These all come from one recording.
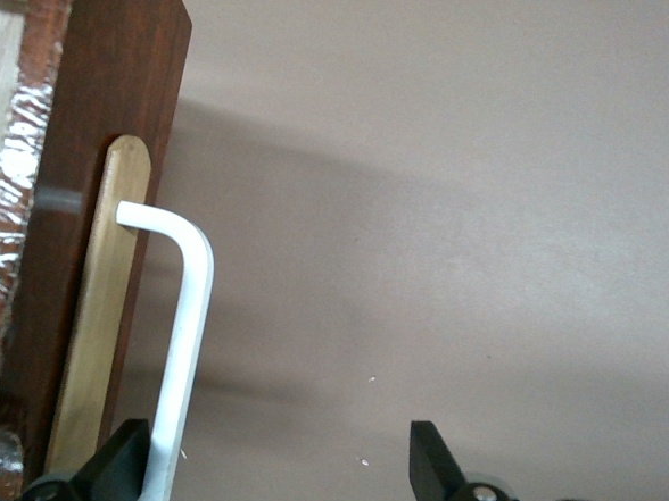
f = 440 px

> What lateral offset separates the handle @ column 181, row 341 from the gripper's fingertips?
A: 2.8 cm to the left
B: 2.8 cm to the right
A
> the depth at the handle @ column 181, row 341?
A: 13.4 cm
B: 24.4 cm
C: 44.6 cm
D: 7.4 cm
A
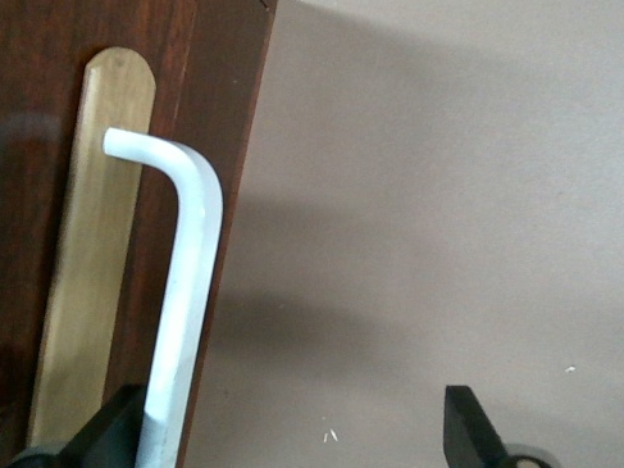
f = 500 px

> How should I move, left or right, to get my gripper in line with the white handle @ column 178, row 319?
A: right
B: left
B
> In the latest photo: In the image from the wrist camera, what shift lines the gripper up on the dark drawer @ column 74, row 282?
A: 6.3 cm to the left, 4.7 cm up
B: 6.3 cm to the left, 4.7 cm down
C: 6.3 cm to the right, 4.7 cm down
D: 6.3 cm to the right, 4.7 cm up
A
